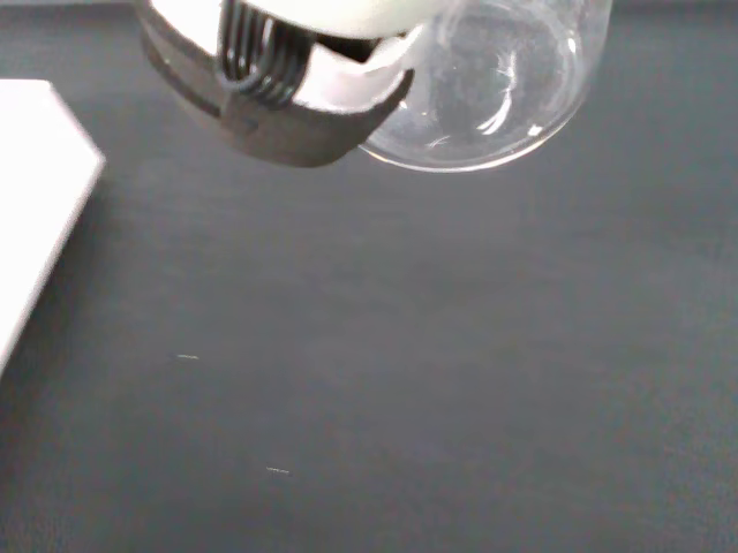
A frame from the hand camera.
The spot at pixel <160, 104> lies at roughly 0.347m from the camera.
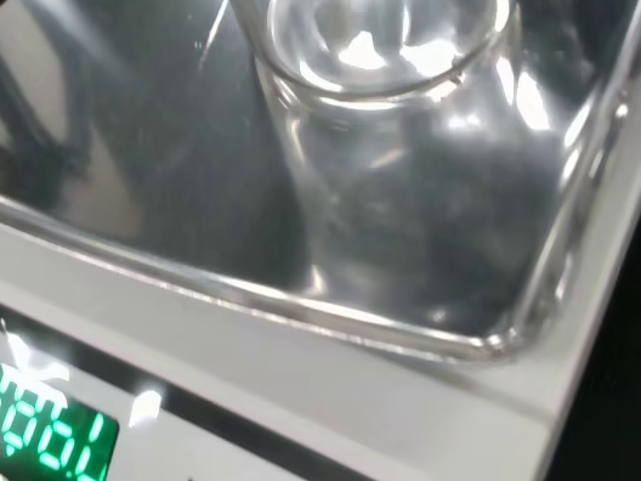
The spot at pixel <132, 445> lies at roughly 0.165m from the camera.
